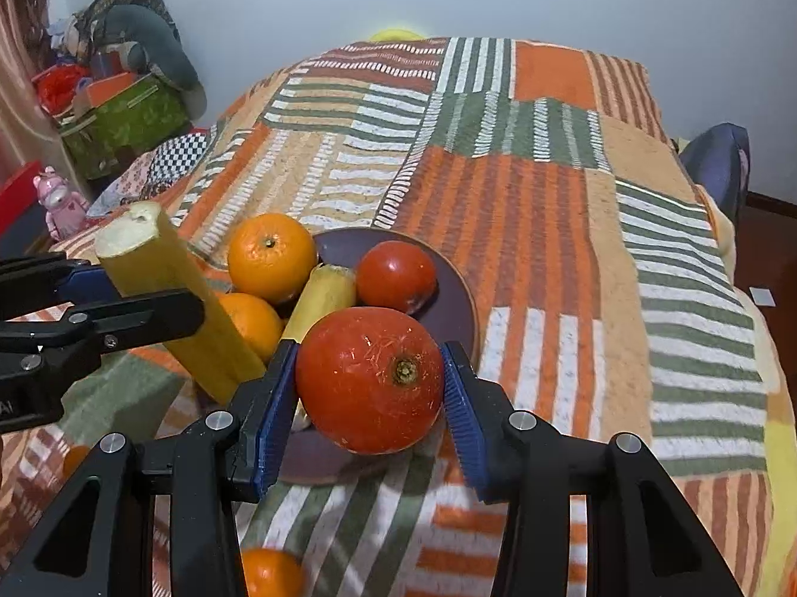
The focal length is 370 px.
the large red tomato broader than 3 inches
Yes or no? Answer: No.
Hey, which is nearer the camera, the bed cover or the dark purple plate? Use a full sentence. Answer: Between the dark purple plate and the bed cover, the nearer to the camera turns out to be the dark purple plate.
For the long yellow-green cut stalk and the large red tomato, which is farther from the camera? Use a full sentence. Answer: Comparing the long yellow-green cut stalk with the large red tomato, the object at greater depth is the long yellow-green cut stalk.
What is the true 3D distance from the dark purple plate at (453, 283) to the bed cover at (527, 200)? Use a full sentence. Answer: Taking depth into account, the dark purple plate and the bed cover are 5.1 inches apart.
